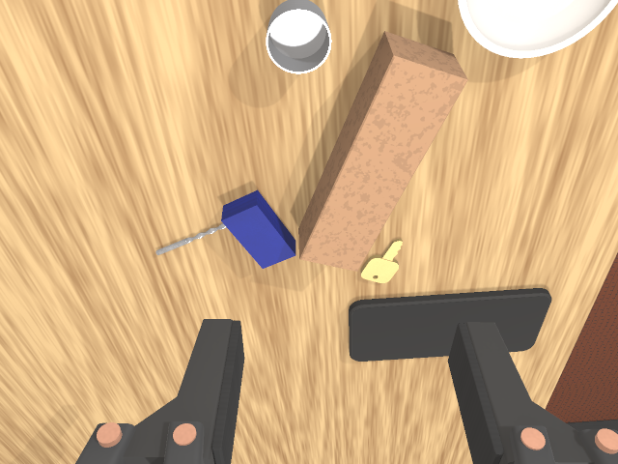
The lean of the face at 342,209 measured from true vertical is 90 degrees.
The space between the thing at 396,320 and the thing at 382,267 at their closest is 2cm.
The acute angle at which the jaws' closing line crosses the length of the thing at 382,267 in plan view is 68 degrees.
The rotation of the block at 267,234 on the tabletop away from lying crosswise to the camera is 62 degrees.
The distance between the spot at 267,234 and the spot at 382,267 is 9cm.
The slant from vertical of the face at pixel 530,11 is 90 degrees.
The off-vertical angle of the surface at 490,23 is 54 degrees.
